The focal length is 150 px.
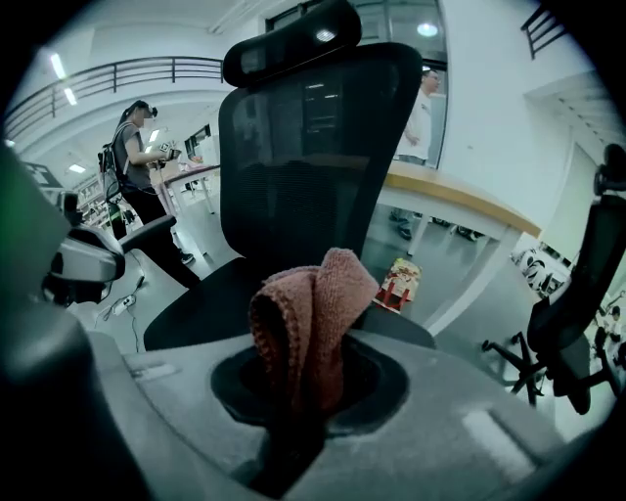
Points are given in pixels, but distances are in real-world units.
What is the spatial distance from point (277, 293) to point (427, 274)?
136.0 centimetres

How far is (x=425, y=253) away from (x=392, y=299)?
32.47 inches

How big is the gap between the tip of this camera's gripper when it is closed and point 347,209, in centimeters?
19.4

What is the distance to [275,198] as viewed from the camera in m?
0.308

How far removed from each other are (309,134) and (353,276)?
0.866 ft

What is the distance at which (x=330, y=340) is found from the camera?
0.076 metres

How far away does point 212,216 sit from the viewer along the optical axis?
205.3 centimetres

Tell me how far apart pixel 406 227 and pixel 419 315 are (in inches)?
38.87

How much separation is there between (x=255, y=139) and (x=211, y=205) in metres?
2.488

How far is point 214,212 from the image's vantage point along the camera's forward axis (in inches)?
85.84

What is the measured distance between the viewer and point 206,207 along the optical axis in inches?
95.20

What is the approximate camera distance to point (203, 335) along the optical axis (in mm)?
290

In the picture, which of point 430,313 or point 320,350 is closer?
point 320,350

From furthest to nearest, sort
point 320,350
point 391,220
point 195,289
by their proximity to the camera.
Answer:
point 391,220, point 195,289, point 320,350

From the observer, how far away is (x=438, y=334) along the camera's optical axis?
651 millimetres

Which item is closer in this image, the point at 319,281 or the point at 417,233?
the point at 319,281

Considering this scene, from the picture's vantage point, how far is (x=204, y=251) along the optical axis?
4.157 ft

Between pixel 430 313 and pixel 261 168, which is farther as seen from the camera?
pixel 430 313

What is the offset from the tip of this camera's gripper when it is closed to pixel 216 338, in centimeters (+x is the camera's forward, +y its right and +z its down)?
(18.4, -22.7, 15.1)

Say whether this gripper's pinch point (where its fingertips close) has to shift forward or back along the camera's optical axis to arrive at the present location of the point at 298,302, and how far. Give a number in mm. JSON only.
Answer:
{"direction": "back", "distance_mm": 36}

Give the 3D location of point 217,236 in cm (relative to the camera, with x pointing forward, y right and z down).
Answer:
(155.8, -113.1, -19.4)

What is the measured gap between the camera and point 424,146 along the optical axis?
3.424 ft

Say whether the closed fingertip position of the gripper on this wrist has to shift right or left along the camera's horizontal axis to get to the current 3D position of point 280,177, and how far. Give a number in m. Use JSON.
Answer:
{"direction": "left", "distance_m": 0.063}

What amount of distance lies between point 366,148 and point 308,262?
0.246 meters

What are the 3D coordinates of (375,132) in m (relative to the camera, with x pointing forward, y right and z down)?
(0.174, 0.089, -0.176)

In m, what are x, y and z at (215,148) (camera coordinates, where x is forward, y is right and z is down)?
(2.918, -2.514, -2.666)

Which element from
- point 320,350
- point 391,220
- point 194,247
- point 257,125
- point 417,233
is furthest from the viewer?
point 391,220
